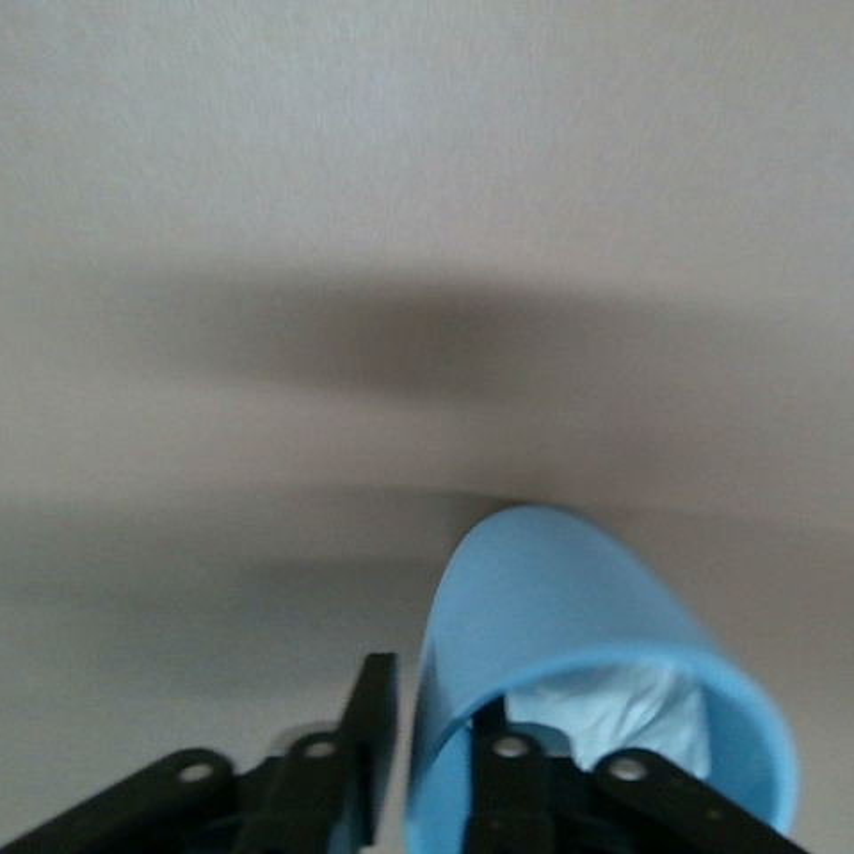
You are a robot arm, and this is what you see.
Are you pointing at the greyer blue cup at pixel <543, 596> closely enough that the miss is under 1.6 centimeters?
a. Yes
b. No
b
